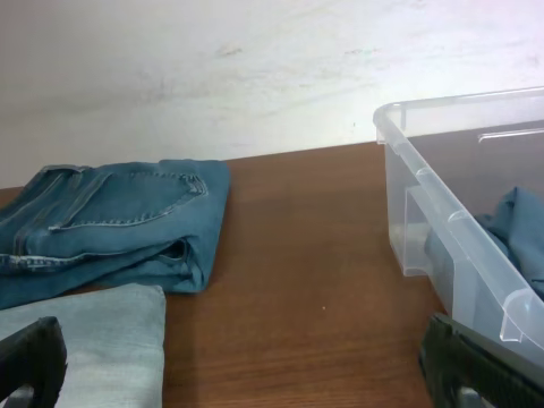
### gripper pushed 200mm where it points... still short of the container @ x=449, y=221? Answer yes or no.
no

### Left/right offset of the container @ x=449, y=221 with respect to the end effector?
right 107mm

